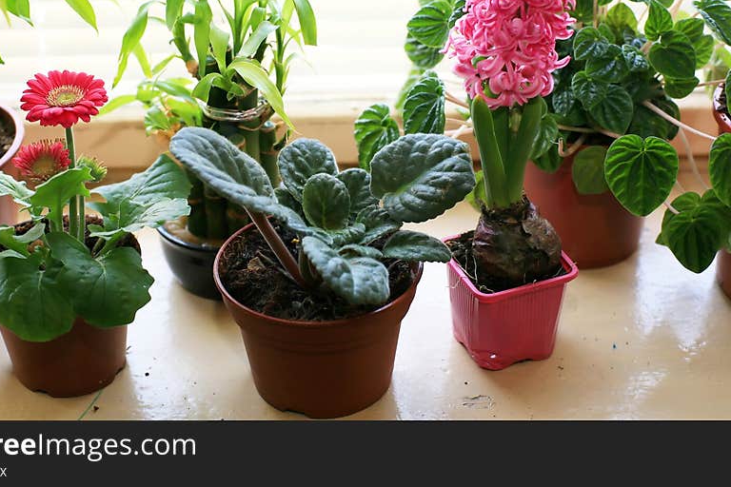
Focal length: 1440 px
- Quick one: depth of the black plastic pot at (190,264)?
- ~109 centimeters
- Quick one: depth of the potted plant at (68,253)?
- ~94 centimeters
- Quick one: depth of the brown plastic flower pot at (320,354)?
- ~94 centimeters
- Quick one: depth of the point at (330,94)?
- ~125 centimeters
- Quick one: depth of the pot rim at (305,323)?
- ~92 centimeters
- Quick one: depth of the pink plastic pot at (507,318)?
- ~99 centimeters
